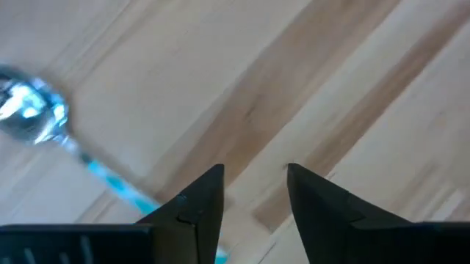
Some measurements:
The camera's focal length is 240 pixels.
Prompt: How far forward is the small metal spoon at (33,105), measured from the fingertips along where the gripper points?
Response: around 3 cm

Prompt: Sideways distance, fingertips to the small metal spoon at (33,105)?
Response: 12 cm to the left

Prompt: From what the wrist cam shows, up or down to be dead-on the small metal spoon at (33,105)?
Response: up

